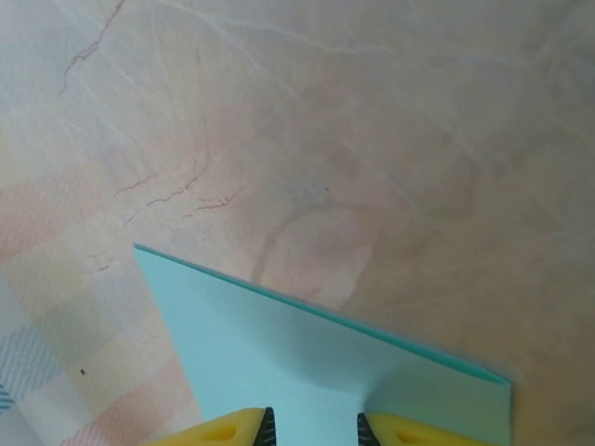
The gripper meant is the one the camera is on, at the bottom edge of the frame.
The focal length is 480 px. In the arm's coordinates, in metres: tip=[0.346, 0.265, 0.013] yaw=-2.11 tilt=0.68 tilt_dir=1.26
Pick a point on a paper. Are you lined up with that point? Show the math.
Paper: pixel (254, 347)
Where the gripper would land if lowered vertically: (338, 411)
Gap right in the picture ≈ -0.024 m
Gap up in the picture ≈ 0.004 m
Picture right, in the arm's axes = (cos(yaw), sin(yaw)) = (cos(-2.11), sin(-2.11)) = (-0.513, -0.858)
Picture up, in the arm's axes = (-sin(yaw), cos(yaw)) = (0.858, -0.513)
Move = gap right × picture right + gap up × picture up = -0.024 × (-0.513, -0.858) + 0.004 × (0.858, -0.513) = (0.016, 0.019) m
New position = tip + move = (0.346, 0.265) + (0.016, 0.019) = (0.362, 0.284) m
Length of the move = √(0.016² + 0.019²) = 0.025 m
Lined up (within 0.02 m)? 0.025 ≥ 0.02, so no
